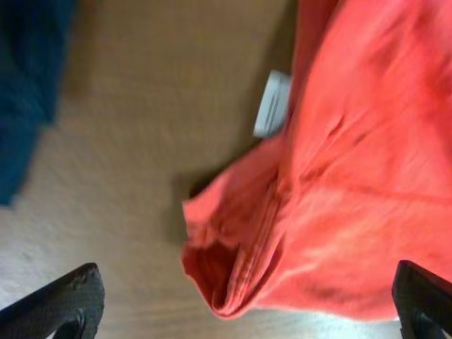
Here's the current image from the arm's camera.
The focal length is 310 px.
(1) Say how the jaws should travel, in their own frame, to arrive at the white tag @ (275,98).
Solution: right: 0.015 m, then up: 0.031 m, then forward: 0.107 m
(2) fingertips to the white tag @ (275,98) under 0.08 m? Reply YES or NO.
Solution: NO
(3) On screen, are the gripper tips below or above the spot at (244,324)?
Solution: above
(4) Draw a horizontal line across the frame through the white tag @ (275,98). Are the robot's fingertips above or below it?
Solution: below
